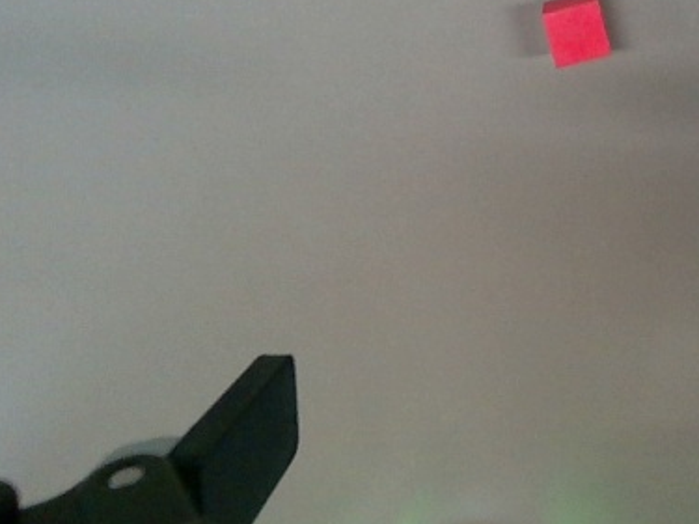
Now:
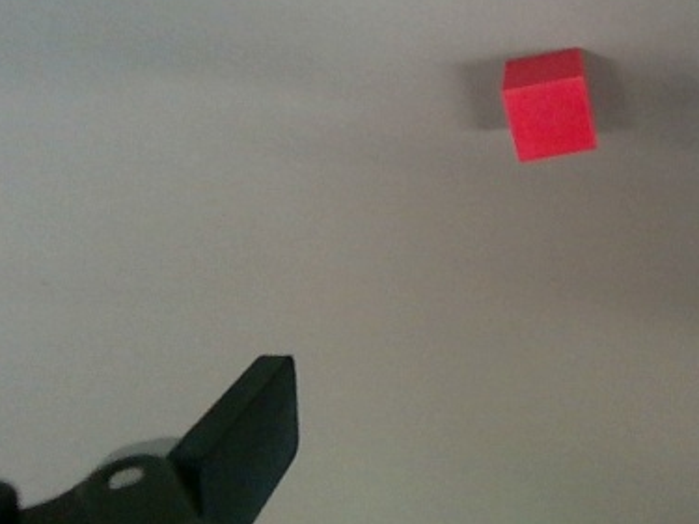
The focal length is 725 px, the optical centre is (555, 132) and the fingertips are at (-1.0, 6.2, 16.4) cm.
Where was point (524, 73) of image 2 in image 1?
[556, 4]
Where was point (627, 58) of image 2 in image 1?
out of view
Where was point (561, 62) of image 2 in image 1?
out of view
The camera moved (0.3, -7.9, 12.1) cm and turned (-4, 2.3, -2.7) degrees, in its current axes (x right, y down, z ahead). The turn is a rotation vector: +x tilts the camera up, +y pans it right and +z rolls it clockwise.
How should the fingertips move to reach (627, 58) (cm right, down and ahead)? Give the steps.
Same point in image 1: out of view, so can't triangulate
Estimated depth ≈ 31.7 cm
Right of the camera = (x - centre x) · depth / focal length = (627 - 555) · 31.7 / 725 = 3.1 cm
Down from the camera = (y - centre y) · depth / focal length = (58 - 132) · 31.7 / 725 = -3.2 cm
Offset = (right, down, depth) - fingertips = (3.1, -3.2, 31.7) - (-1.0, 6.2, 16.4) = (4.1, -9.4, 15.3) cm
Would closing now pinch that exact spot? no
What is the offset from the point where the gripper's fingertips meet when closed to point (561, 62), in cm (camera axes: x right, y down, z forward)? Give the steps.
Same point in image 1: out of view, so can't triangulate
Estimated depth ≈ 30.0 cm
Right of the camera = (x - centre x) · depth / focal length = (561 - 555) · 30.0 / 725 = 0.2 cm
Down from the camera = (y - centre y) · depth / focal length = (62 - 132) · 30.0 / 725 = -2.9 cm
Offset = (right, down, depth) - fingertips = (0.2, -2.9, 30.0) - (-1.0, 6.2, 16.4) = (1.2, -9.1, 13.6) cm
Would closing now pinch that exact spot? no
